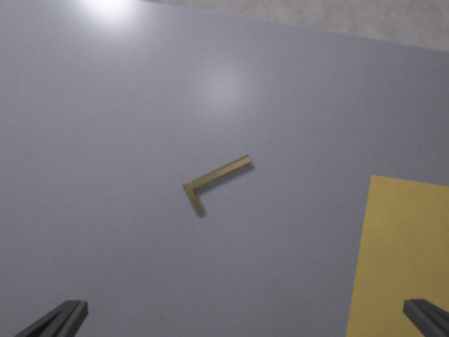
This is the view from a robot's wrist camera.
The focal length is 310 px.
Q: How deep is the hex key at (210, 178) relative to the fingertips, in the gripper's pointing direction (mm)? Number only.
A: 110
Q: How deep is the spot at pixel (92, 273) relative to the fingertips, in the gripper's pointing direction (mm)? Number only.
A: 100
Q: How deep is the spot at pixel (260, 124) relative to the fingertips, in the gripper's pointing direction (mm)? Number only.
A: 123
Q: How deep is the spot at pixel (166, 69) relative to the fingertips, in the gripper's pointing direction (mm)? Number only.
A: 125
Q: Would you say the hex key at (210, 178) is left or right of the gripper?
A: left
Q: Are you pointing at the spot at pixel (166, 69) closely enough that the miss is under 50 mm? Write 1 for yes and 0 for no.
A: 0
